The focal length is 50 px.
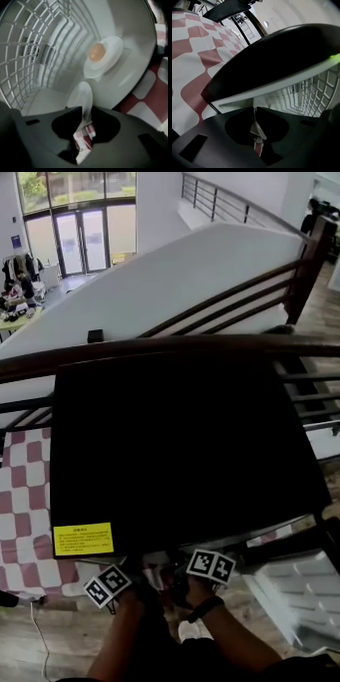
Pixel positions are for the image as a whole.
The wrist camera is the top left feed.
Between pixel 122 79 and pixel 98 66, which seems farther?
pixel 98 66

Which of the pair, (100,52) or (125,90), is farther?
(100,52)

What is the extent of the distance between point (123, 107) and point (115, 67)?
92 millimetres

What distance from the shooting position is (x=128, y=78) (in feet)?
0.220

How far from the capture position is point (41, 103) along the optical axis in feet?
0.560

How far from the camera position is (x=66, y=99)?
265 millimetres

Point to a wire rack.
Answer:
[28,48]

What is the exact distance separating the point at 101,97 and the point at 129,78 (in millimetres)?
66

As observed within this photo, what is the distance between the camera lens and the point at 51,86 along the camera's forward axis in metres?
0.243

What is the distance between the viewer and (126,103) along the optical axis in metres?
0.087

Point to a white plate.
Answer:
[81,96]

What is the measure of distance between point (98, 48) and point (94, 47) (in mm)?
13

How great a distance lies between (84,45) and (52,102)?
0.969ft

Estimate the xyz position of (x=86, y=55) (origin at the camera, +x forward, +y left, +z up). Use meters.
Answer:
(0.200, -0.010, 0.127)

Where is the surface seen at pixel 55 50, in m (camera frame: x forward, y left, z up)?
(0.160, 0.114, 0.136)

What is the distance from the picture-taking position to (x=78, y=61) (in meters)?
0.209

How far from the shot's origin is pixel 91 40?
0.165 m

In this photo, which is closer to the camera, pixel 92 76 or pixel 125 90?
pixel 125 90

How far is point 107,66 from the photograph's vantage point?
9.7cm
